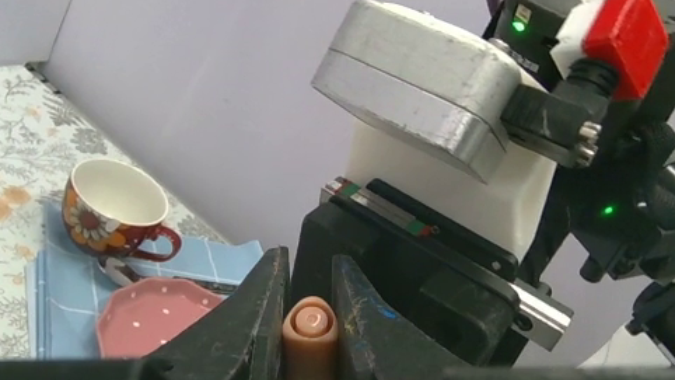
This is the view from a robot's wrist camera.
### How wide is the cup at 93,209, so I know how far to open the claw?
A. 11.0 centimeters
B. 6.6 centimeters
A. 11.0 centimeters

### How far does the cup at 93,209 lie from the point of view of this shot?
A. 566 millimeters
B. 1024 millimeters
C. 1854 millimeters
A. 566 millimeters

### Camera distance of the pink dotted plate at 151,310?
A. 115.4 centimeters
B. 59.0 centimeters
B. 59.0 centimeters

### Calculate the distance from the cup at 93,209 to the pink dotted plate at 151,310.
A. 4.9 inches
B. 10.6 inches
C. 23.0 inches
A. 4.9 inches

